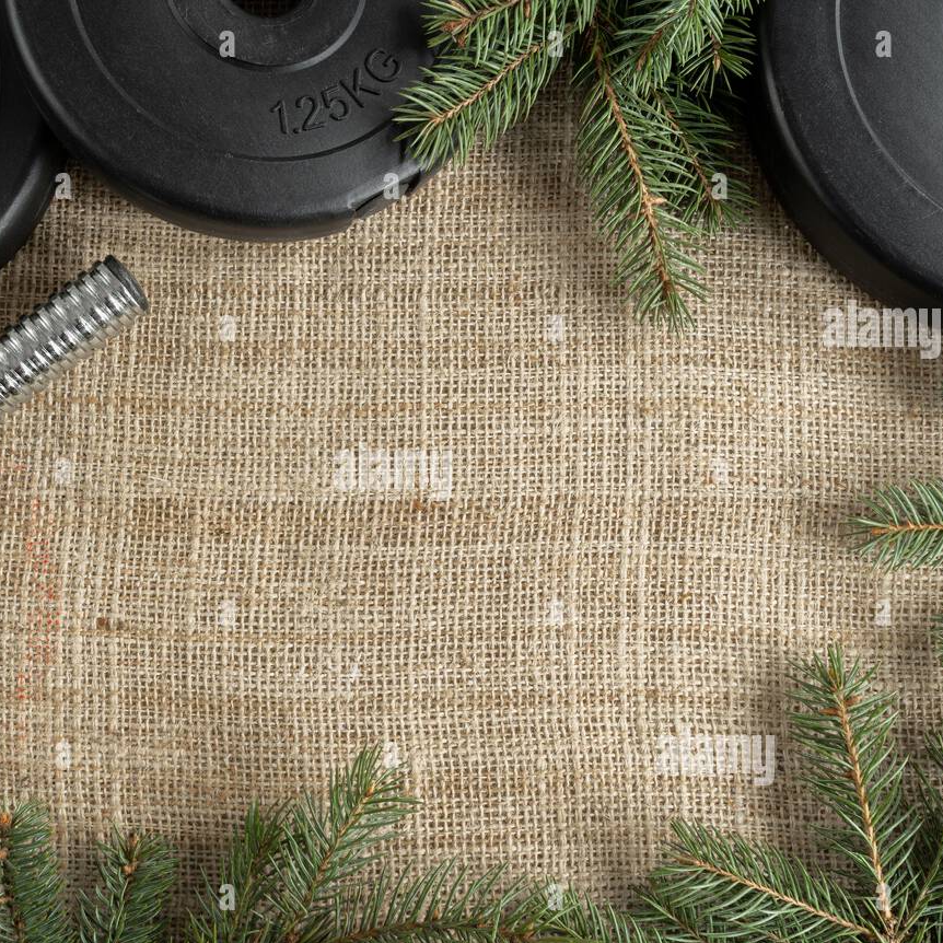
1. What depth does the camera see the fir branch located at x=636, y=184 at? Roughly is fine.
556 mm
